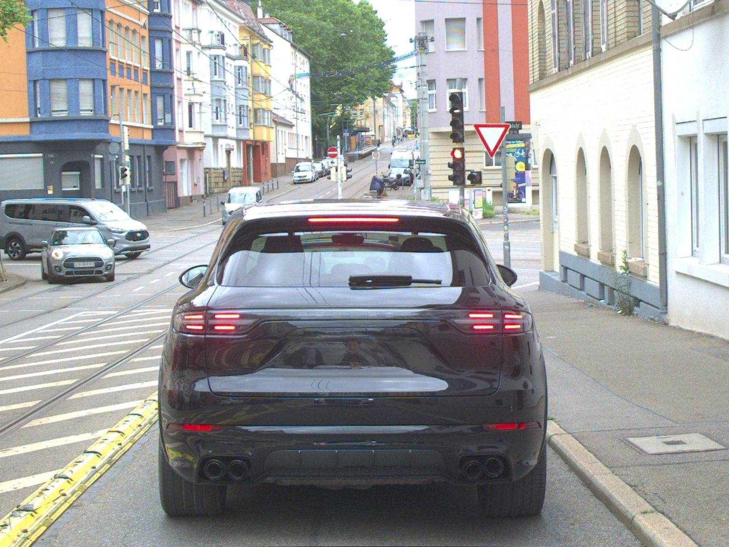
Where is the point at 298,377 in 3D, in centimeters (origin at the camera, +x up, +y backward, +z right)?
(-48, -732, -31)

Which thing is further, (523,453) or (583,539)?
(583,539)

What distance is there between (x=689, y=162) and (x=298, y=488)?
537 inches

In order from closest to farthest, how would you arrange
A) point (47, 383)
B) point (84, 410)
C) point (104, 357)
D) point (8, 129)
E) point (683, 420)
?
point (683, 420)
point (84, 410)
point (47, 383)
point (104, 357)
point (8, 129)

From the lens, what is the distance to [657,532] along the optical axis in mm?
7480

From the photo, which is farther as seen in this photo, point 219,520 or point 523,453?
point 219,520

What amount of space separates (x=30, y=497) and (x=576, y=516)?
310 cm

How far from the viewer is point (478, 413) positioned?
23.9ft

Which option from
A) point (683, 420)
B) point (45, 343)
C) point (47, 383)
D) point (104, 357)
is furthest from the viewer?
point (45, 343)

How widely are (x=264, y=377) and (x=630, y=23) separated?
18145 mm

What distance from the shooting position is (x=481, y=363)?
7.28 meters

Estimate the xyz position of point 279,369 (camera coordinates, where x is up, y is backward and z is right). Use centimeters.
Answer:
(-45, -727, -39)

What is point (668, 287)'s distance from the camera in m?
21.6

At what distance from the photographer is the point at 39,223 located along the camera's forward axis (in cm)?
5217

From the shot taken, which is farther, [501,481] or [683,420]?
[683,420]

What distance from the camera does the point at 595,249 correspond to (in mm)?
28026

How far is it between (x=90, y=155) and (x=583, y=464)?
2664 inches

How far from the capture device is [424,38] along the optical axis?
72.9 m

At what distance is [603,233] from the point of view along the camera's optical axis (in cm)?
2733

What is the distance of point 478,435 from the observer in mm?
7279

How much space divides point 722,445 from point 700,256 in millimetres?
10164

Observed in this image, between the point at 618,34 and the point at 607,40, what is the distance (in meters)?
1.33

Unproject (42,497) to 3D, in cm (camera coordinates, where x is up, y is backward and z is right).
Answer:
(-127, -896, -185)
